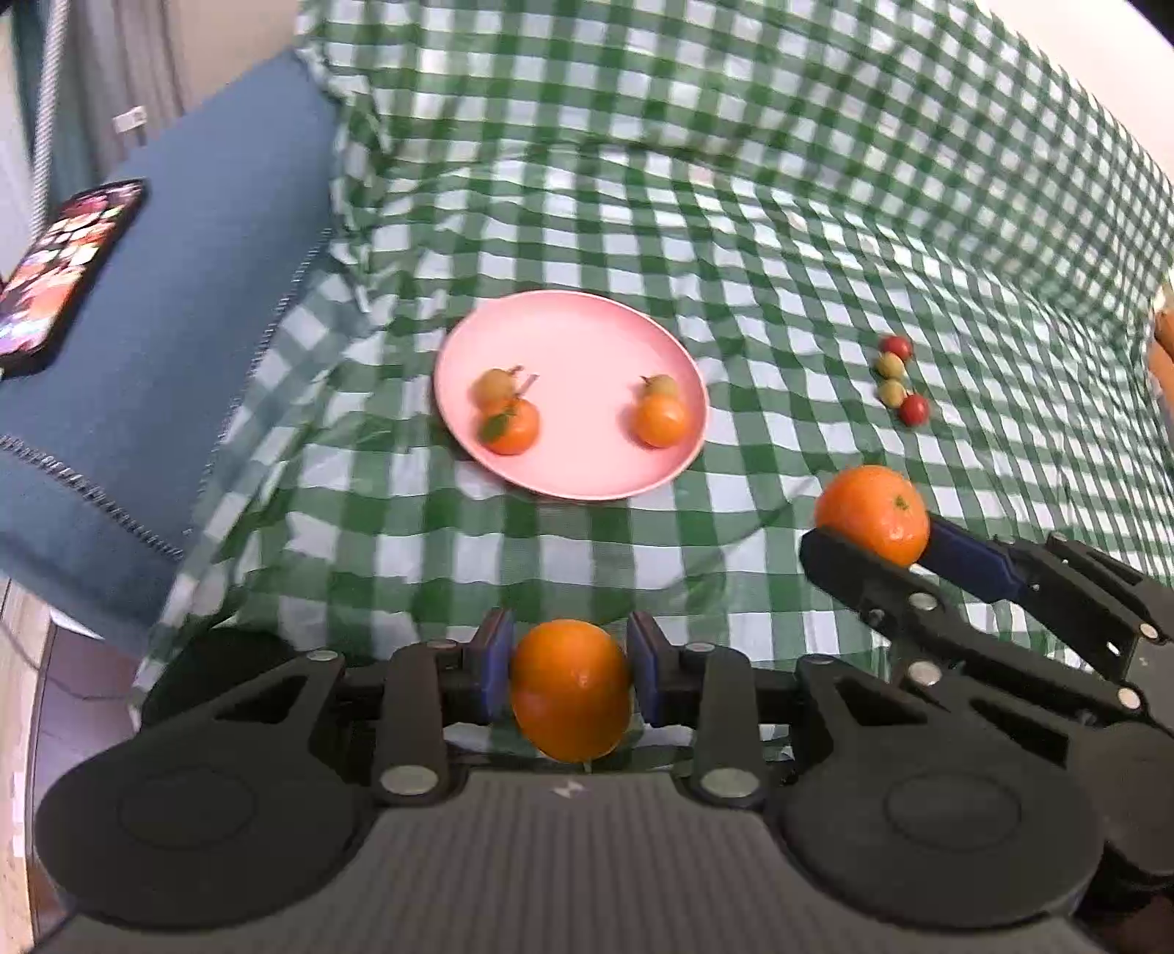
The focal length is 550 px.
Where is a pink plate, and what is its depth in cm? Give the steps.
Pixel: (588, 349)
Edge pixels: (435, 372), (706, 417)
Size in the image = √((706 − 435)² + (417 − 372)²) = 275 px
Actual size ≈ 19.9 cm
Distance from the camera = focal length × actual size / size in the image = 550 × 19.9 / 275 = 39.8 cm
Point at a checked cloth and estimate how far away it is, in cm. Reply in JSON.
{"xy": [792, 183], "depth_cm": 62.6}
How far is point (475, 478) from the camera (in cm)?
34.8
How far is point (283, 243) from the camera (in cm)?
34.8
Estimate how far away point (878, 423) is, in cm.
45.3
